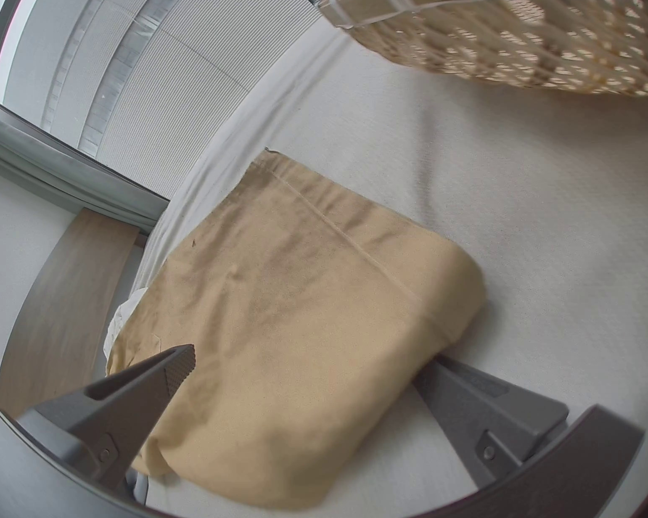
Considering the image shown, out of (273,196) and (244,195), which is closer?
(273,196)

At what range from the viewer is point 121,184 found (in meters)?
0.821

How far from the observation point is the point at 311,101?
8.67 inches

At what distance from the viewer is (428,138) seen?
9.9 centimetres

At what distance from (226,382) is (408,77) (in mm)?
251

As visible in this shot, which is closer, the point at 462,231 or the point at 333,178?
the point at 462,231

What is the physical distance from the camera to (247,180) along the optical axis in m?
0.210

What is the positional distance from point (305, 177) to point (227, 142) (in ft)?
1.495

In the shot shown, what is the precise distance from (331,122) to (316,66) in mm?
204

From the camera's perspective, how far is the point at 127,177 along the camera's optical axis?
34.14 inches

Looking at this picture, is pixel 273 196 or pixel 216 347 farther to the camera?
pixel 273 196

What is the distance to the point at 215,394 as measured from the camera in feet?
0.424

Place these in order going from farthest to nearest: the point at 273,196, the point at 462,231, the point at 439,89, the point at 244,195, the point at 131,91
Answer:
the point at 131,91, the point at 244,195, the point at 273,196, the point at 439,89, the point at 462,231

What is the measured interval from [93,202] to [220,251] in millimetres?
1326

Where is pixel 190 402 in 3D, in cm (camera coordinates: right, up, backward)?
(-9.8, -11.4, -13.3)

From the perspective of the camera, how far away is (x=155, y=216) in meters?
1.019

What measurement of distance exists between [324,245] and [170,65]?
1194 mm

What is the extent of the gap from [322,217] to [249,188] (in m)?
0.118

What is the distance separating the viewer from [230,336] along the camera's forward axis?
0.476 ft

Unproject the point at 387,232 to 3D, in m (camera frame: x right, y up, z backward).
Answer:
(0.027, 0.011, -0.092)

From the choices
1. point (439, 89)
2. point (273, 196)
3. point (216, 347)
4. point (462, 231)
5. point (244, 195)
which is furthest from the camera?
point (244, 195)

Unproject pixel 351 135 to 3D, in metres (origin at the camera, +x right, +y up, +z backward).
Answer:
(0.022, 0.089, -0.145)

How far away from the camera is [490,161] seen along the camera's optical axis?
2.95 inches
